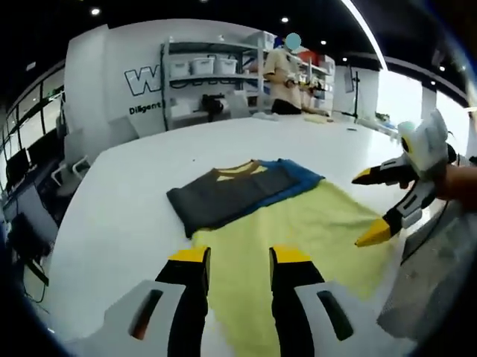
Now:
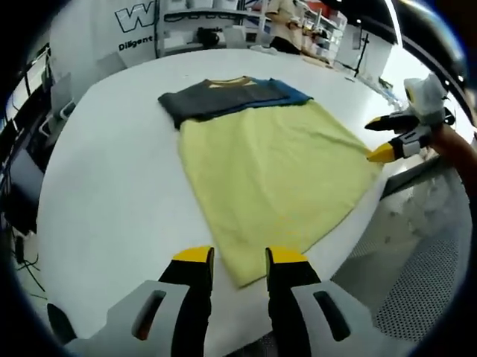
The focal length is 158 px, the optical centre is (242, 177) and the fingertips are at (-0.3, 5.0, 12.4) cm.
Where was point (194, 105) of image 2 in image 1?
[204, 209]
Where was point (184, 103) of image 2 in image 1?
[194, 205]
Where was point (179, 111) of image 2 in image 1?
[190, 218]
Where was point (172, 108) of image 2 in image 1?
[182, 213]
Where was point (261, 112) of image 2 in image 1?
[273, 210]
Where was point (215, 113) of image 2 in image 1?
[226, 219]
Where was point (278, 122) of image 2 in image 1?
[292, 219]
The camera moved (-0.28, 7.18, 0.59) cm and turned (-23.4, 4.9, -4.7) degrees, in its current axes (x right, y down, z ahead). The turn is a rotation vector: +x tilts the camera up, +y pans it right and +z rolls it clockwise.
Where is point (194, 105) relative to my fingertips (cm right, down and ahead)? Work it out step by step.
In image 1: (204, 209)
Lens distortion: too large to triangulate
Depth by eye ≈ 26.6 cm
Right of the camera ≈ -9.1 cm
Down from the camera ≈ -13.7 cm
Offset = (right, down, depth) - fingertips = (-9.1, -13.7, 26.6) - (-0.3, 5.0, 12.4) = (-8.8, -18.7, 14.2) cm
Between the fingers? no
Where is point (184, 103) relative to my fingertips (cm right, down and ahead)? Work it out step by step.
In image 1: (194, 205)
Lens distortion: too large to triangulate
Depth by eye ≈ 26.9 cm
Right of the camera ≈ -11.3 cm
Down from the camera ≈ -14.6 cm
Offset = (right, down, depth) - fingertips = (-11.3, -14.6, 26.9) - (-0.3, 5.0, 12.4) = (-11.0, -19.6, 14.5) cm
Between the fingers? no
